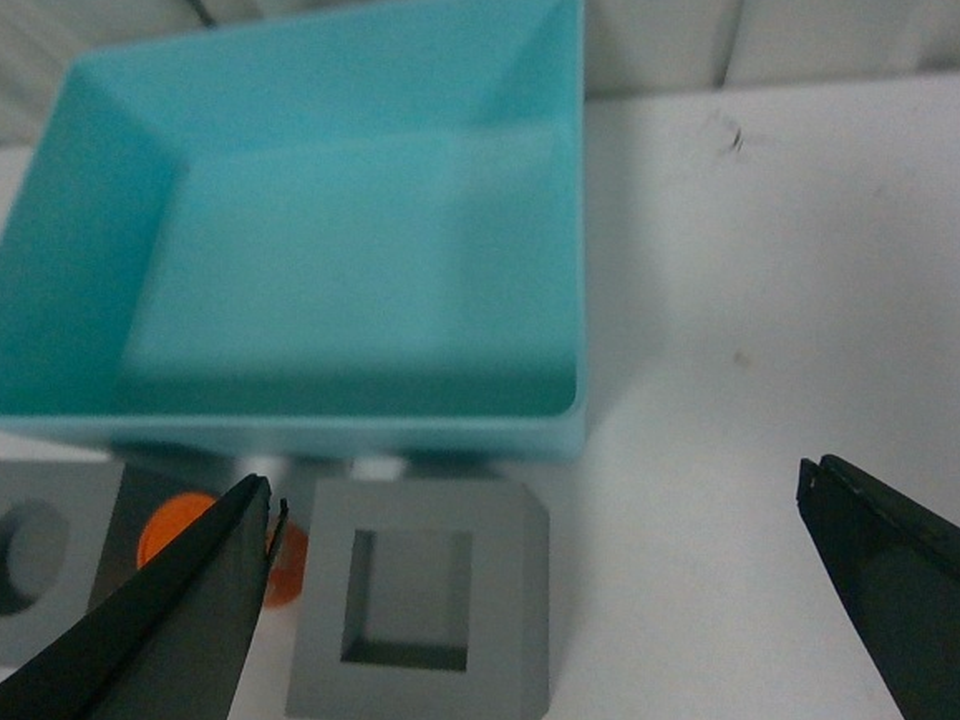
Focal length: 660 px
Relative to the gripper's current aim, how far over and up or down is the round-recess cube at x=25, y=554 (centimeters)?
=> 21.6 cm left / 18.1 cm down
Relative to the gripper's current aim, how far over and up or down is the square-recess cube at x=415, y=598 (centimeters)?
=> 2.5 cm left / 15.6 cm down
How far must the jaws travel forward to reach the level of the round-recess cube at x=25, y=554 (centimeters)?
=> 14.2 cm
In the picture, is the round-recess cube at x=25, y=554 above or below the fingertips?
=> below
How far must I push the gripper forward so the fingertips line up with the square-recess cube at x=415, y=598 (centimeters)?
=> 10.0 cm
